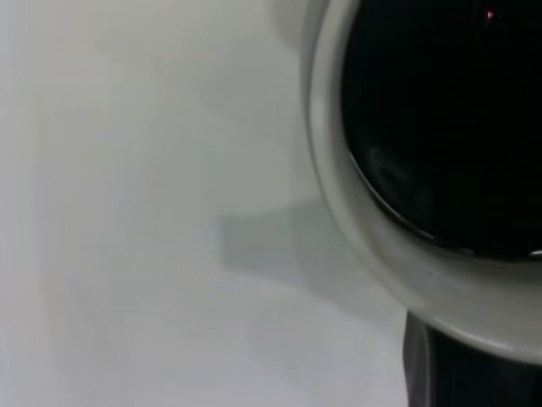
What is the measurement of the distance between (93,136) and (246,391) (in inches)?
4.89

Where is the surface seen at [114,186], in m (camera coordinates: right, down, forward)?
(-0.064, -0.009, 0.205)

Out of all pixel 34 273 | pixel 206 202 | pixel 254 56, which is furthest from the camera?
pixel 34 273

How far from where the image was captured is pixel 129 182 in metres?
0.202

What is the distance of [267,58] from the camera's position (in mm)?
179

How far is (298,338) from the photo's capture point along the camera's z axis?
213mm

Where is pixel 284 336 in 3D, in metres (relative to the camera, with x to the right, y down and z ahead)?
(0.003, 0.052, 0.214)

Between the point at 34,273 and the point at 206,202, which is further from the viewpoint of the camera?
the point at 34,273

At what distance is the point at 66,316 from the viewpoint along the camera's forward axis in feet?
0.757

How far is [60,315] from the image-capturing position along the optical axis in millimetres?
231

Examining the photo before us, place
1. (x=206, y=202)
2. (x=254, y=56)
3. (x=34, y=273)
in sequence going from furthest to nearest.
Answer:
(x=34, y=273), (x=206, y=202), (x=254, y=56)

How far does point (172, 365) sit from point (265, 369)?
42 millimetres

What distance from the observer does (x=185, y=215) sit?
0.203 m

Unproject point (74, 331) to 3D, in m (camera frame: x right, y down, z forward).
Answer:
(-0.090, 0.054, 0.233)

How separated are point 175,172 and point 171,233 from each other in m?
0.026

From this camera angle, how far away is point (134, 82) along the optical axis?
0.188m

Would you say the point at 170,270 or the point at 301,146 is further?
the point at 170,270

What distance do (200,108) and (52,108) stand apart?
5.9 cm

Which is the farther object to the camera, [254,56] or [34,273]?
[34,273]

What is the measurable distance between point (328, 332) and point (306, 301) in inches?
0.64

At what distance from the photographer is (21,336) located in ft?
0.784

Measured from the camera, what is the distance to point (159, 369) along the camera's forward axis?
23.1 cm

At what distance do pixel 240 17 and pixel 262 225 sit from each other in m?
0.075
